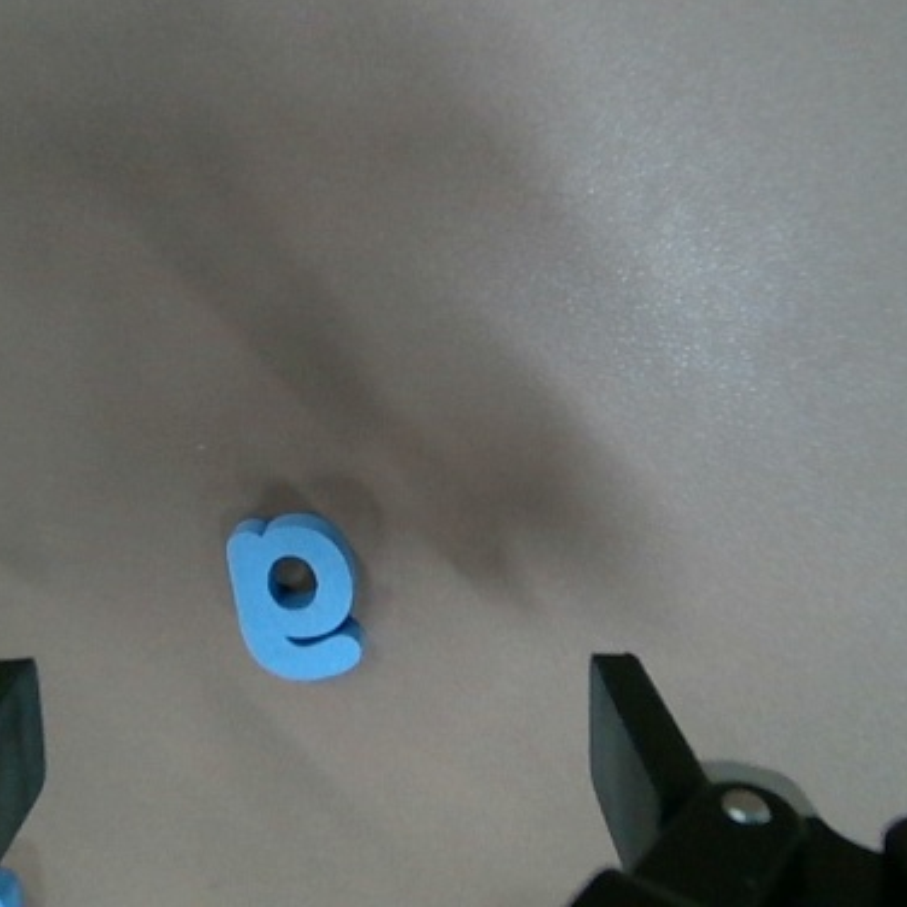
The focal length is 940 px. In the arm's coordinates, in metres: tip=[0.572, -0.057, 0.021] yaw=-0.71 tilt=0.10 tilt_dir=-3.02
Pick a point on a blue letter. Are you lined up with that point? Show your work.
Blue letter: at (302, 635)
Where the gripper would land: (329, 620)
Gap right in the picture ≈ -0.005 m
Gap up in the picture ≈ -0.003 m
Picture right, in the arm's axes = (cos(yaw), sin(yaw)) = (cos(-0.71), sin(-0.71)) = (0.758, -0.652)
Picture up, in the arm's axes = (-sin(yaw), cos(yaw)) = (0.652, 0.758)
Move = gap right * picture right + gap up * picture up = -0.005 * (0.758, -0.652) + (-0.003) * (0.652, 0.758) = (-0.006, 0.001) m
Goal = tip + move = (0.572, -0.057) + (-0.006, 0.001) = (0.566, -0.056) m
Distance to move = sqrt((-0.006)^2 + 0.001^2) = 0.006 m
Lined up (within 0.02 m)? 0.006 < 0.02, so yes
